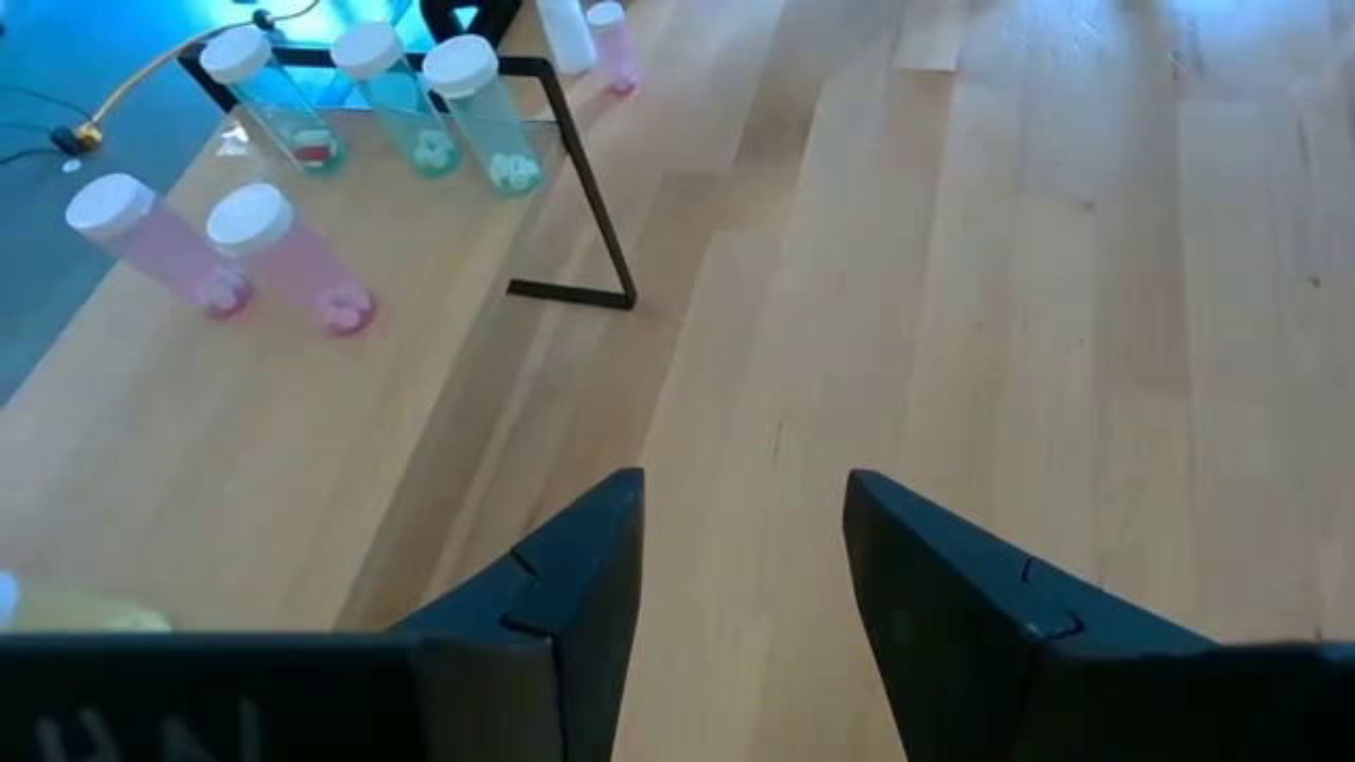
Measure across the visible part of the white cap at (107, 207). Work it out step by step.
Real size ≈ 2.7 cm
Endpoints: (79, 231), (139, 180)
Size in the image = sqrt((139 - 79)^2 + (231 - 180)^2) = 79 px
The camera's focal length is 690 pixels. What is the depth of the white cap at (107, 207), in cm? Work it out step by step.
Depth = focal length * real size / size in the image = 690 * 2.7 / 79 = 23.6 cm
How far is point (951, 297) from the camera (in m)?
0.413
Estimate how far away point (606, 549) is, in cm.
7.7
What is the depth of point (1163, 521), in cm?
33.5
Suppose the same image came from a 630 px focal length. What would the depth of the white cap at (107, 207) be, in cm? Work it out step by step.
Depth = focal length * real size / size in the image = 630 * 2.7 / 79 = 21.5 cm
